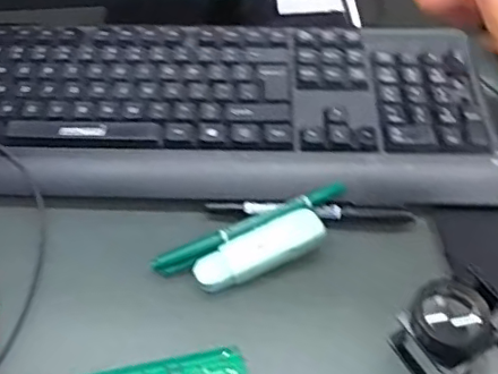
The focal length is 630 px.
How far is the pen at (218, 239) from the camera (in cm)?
42.6
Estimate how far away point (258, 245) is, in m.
0.402
